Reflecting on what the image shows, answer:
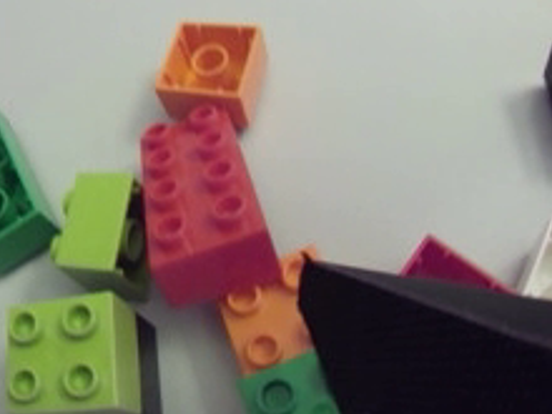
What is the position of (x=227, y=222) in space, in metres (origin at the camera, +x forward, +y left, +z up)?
(0.143, 0.012, -0.004)

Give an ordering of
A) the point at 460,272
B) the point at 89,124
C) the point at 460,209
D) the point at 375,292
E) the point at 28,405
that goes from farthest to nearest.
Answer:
1. the point at 89,124
2. the point at 460,209
3. the point at 460,272
4. the point at 28,405
5. the point at 375,292

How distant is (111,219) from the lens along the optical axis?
0.161m

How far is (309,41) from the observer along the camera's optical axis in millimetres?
217

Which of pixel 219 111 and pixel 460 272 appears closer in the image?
pixel 460 272

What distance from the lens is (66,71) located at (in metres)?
0.230

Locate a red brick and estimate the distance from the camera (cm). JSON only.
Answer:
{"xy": [207, 201], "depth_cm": 15.7}

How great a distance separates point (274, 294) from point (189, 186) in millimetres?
40

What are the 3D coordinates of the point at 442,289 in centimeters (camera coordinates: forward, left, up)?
(8.2, -2.5, -1.3)

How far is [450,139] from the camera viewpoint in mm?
191

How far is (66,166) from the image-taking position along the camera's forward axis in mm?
208

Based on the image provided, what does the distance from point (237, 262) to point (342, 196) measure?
0.179 ft

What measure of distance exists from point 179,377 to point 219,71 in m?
0.102

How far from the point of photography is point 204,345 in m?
0.173

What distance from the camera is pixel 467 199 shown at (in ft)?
0.594

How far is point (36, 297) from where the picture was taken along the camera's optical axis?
18.6 centimetres

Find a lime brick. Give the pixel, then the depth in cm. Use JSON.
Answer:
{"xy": [76, 352], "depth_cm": 13.6}

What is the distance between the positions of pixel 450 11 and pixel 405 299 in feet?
0.550

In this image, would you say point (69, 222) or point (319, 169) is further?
point (319, 169)
